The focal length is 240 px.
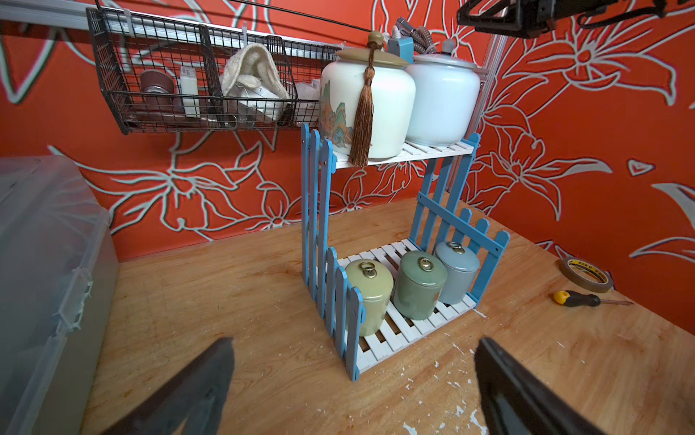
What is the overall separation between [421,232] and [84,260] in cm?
66.5

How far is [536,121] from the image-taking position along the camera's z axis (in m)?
0.735

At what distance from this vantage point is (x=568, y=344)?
17.51 inches

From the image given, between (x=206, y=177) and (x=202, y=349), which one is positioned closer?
(x=202, y=349)

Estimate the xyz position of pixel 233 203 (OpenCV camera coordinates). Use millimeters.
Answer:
(-281, -15, 579)

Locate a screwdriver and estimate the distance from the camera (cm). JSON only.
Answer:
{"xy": [575, 299], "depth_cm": 51.5}

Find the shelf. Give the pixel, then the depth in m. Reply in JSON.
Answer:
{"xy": [390, 338], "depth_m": 0.398}

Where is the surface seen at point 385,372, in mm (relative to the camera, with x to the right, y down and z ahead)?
(51, 229, 369)

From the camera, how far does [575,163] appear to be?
67.1 centimetres

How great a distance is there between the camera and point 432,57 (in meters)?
0.330

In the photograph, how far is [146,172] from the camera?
0.468 m

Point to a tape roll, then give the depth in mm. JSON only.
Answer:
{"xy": [585, 275], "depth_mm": 615}

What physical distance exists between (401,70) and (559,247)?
76.3 centimetres

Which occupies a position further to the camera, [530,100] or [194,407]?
[530,100]

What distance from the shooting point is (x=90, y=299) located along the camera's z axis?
32.6 centimetres

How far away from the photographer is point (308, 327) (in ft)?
1.355

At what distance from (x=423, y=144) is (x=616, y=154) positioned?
0.583m

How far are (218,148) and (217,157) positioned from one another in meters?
0.018

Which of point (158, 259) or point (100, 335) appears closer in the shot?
point (100, 335)

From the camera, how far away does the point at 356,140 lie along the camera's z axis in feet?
0.941
